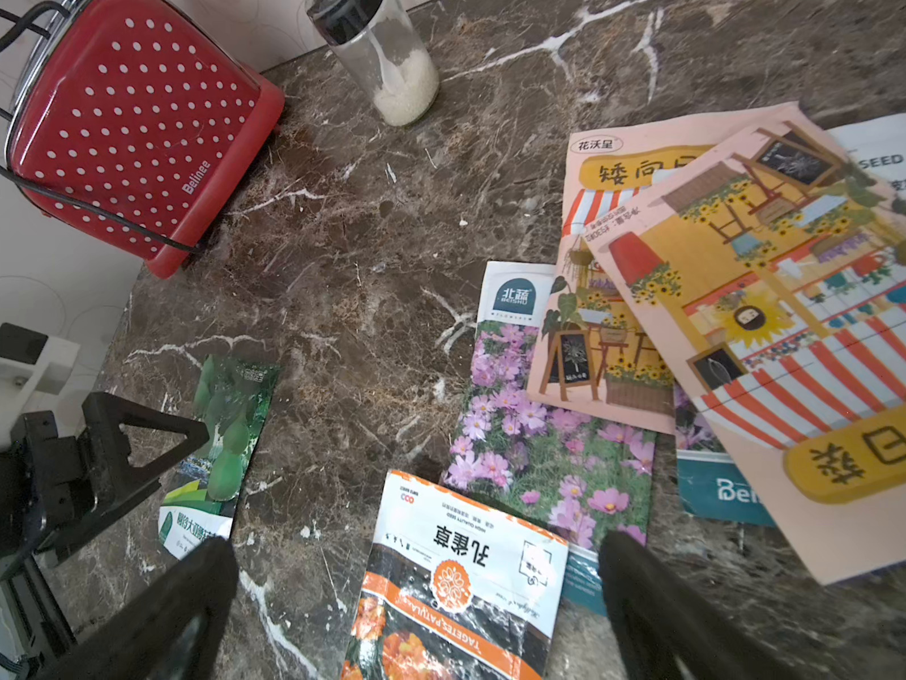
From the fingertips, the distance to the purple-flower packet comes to 137 millimeters.
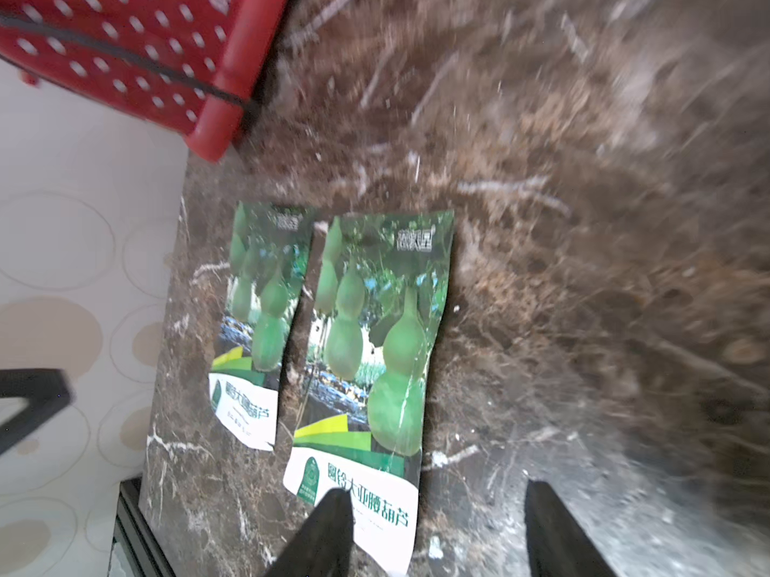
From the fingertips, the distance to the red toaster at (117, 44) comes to 359 millimeters.
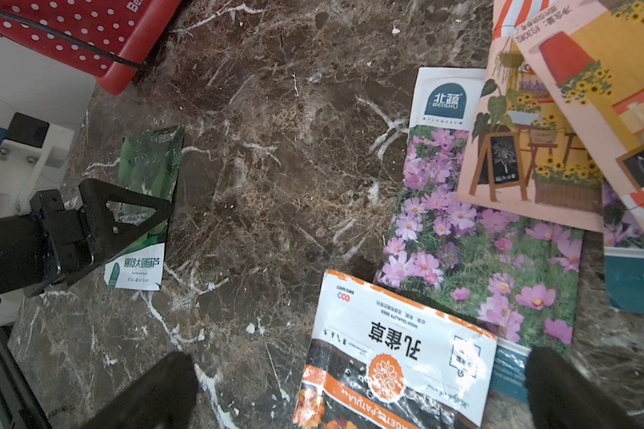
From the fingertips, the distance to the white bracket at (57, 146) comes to 368 millimeters.
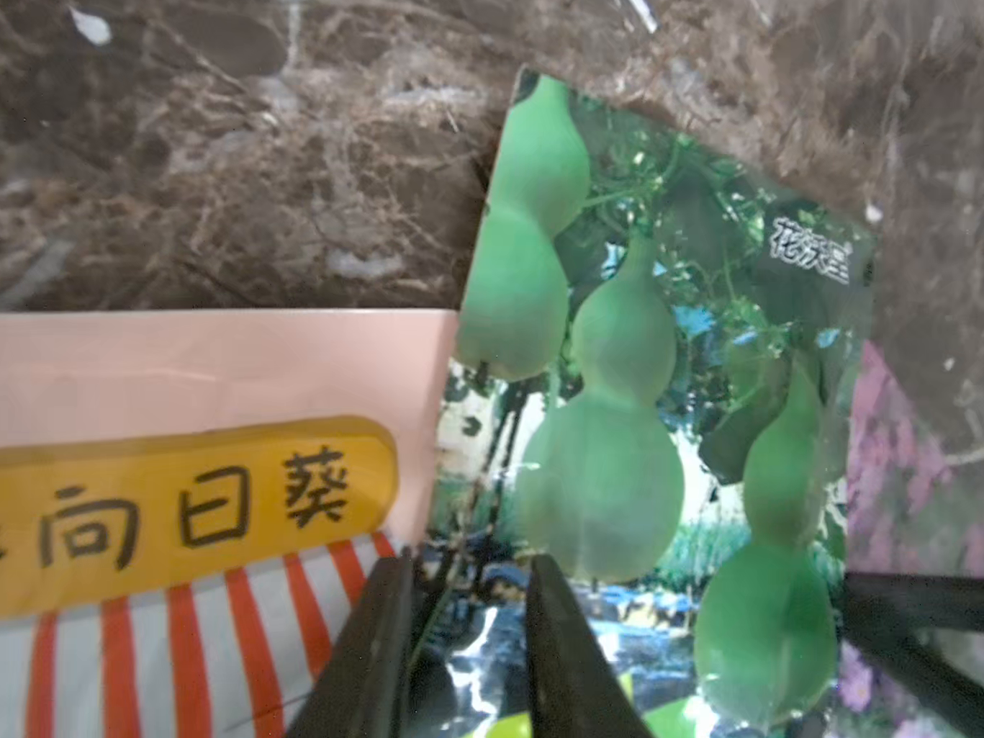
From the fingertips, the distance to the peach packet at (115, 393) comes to 70 millimeters.
